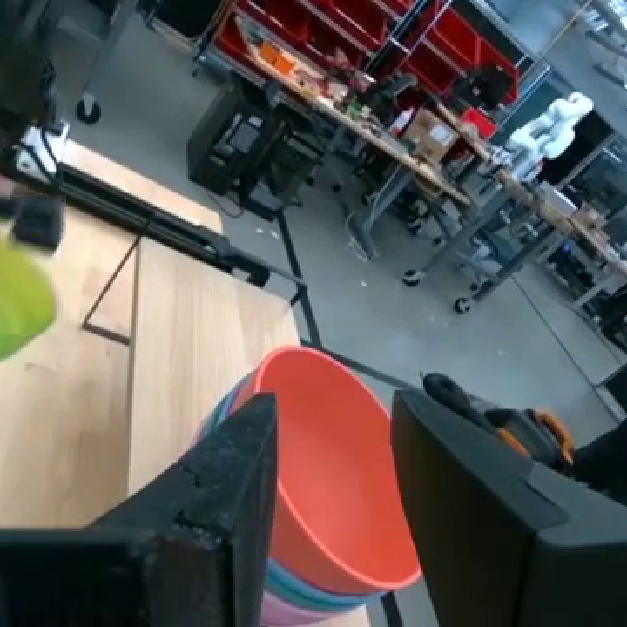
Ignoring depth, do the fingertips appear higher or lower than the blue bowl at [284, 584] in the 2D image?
The fingertips are higher in the 2D image.
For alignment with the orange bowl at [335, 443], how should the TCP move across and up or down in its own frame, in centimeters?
Aligning the claw with the orange bowl at [335, 443] in the gripper's frame takes 2.8 cm right and 14.7 cm down.
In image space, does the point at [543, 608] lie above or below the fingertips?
The point at [543, 608] appears below the fingertips in the picture.
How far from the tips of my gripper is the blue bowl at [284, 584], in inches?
Something like 8.1 in.
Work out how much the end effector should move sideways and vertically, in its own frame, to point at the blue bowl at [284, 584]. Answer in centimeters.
The in-plane displacement from the gripper axis to the blue bowl at [284, 584] amounts to 0.5 cm left and 16.6 cm down.
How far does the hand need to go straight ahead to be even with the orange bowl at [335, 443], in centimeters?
That'd be 21.8 cm.
